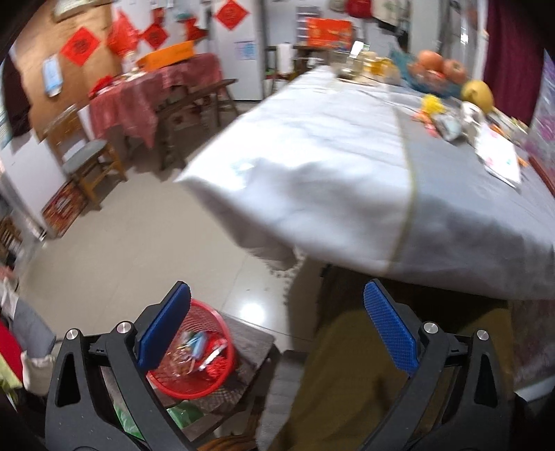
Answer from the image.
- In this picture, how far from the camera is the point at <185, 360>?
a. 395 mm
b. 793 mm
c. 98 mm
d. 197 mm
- a
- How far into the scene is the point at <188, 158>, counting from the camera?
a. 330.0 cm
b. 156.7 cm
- b
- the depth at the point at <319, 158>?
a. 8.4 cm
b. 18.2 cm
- b
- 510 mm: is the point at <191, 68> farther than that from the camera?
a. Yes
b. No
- a
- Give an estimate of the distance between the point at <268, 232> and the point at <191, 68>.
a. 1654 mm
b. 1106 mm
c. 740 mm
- a
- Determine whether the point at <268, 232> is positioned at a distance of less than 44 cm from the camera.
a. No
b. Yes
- b
